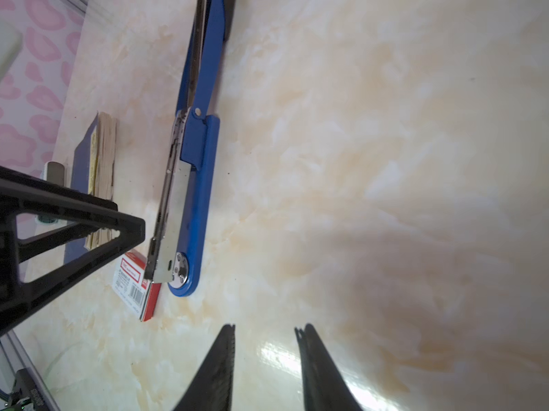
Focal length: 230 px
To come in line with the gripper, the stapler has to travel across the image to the right.
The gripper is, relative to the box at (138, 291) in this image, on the right.
